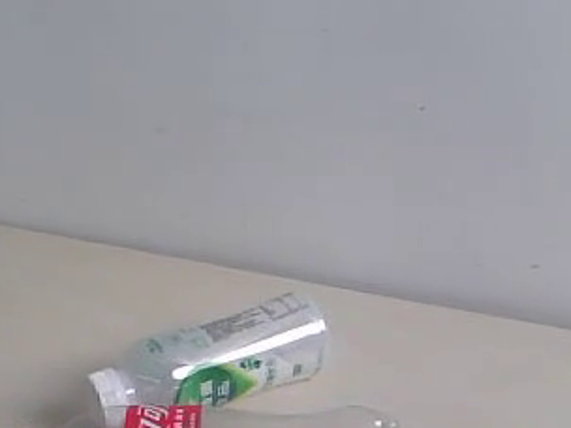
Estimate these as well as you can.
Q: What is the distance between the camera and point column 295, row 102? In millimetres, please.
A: 777
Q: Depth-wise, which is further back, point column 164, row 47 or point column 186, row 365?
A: point column 164, row 47
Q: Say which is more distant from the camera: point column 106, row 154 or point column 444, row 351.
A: point column 106, row 154
